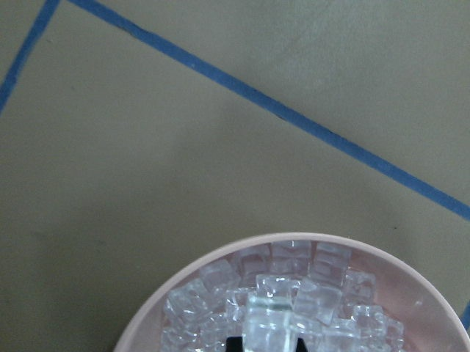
Input: How wide is the ice at x=317, y=301 from the gripper's point of view?
Output: 2.7 cm
